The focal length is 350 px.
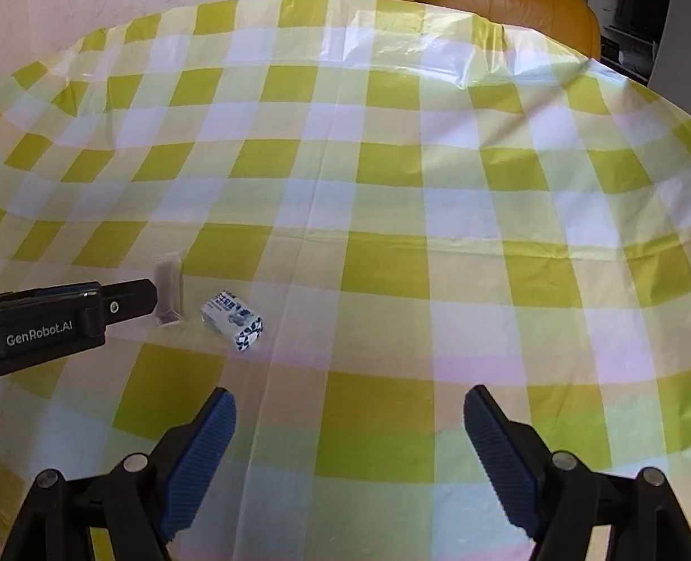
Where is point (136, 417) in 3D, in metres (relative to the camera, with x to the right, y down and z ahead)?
(-0.112, 0.071, 0.150)

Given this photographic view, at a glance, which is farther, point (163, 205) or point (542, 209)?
point (163, 205)

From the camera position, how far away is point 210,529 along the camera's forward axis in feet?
0.383

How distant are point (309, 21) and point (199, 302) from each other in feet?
1.117

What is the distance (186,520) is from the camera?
6.4 centimetres

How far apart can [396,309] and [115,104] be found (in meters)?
0.418

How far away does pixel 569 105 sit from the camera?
0.905 ft

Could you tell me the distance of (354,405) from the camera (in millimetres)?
164

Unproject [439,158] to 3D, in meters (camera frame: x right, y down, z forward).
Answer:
(0.084, -0.111, 0.292)

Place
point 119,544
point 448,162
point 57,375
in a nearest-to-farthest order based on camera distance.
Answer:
point 119,544 < point 57,375 < point 448,162

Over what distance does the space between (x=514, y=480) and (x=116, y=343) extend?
216mm

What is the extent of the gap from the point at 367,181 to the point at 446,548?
26.2cm

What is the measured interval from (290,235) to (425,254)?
96mm

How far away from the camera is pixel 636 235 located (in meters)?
0.210

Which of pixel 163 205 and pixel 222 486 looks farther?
pixel 163 205

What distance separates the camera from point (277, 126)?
1.041ft

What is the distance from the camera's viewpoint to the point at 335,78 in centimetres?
33.4

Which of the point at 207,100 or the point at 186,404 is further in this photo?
the point at 207,100

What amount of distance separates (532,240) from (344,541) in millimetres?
233

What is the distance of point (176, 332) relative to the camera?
0.188 m

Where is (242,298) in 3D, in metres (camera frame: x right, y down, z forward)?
(-0.063, 0.011, 0.207)

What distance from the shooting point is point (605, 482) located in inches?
2.24

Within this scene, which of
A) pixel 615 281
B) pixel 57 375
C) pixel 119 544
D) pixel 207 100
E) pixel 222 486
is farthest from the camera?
pixel 207 100
